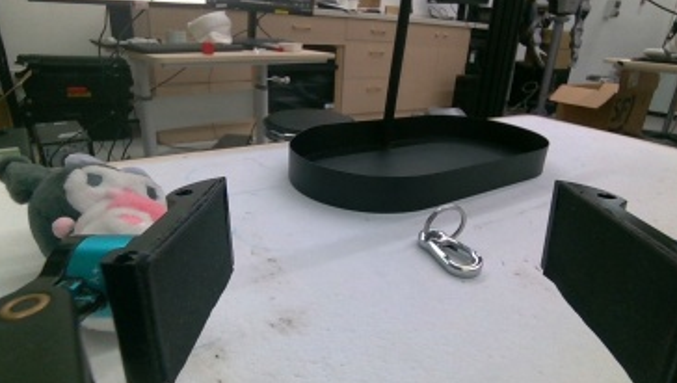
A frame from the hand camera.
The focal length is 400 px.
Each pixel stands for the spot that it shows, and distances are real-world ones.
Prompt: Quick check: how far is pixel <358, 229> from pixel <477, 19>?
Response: About 3.65 m

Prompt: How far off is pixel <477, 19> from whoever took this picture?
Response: About 3.39 m

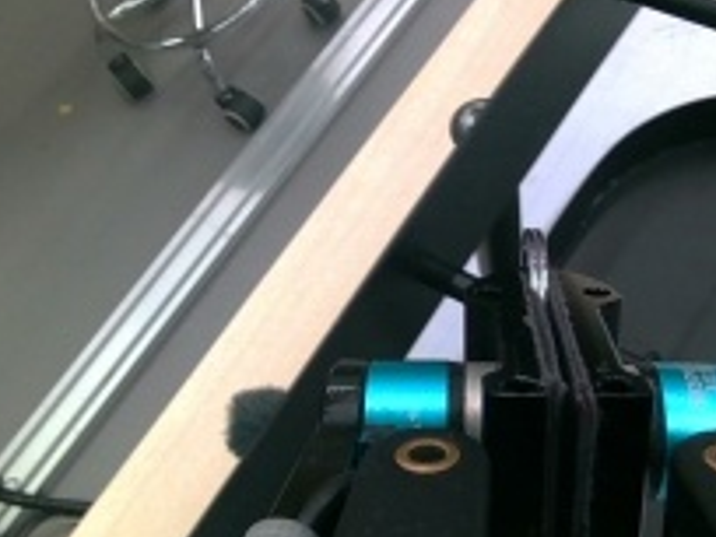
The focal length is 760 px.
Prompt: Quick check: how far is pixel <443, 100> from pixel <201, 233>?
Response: About 0.82 m

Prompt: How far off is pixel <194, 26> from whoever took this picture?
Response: About 1.20 m

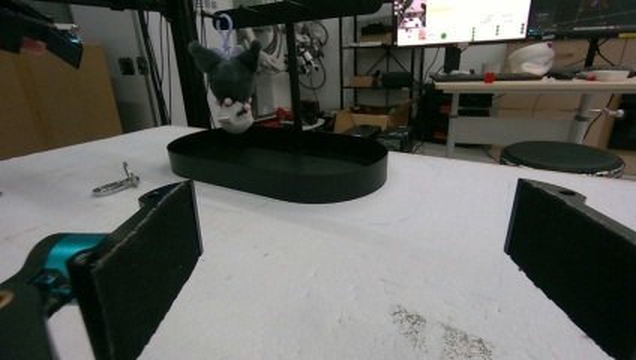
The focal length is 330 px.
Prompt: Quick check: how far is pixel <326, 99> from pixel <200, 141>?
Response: About 3.08 m

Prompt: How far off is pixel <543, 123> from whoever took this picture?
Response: About 1.58 m

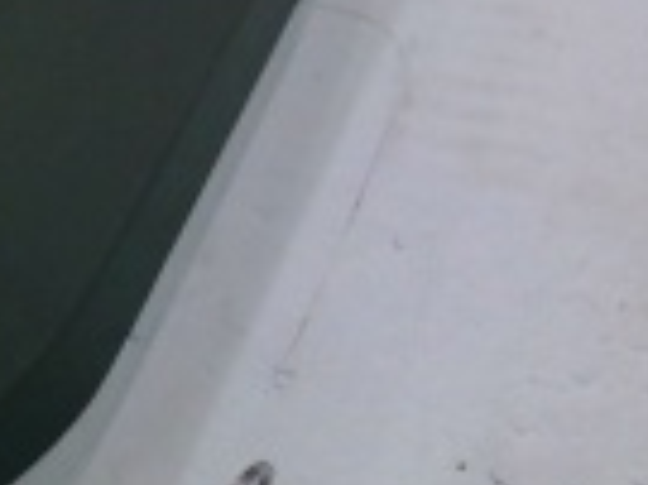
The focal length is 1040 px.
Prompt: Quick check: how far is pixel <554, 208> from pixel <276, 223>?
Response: About 0.07 m

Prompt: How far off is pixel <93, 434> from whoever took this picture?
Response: About 0.24 m

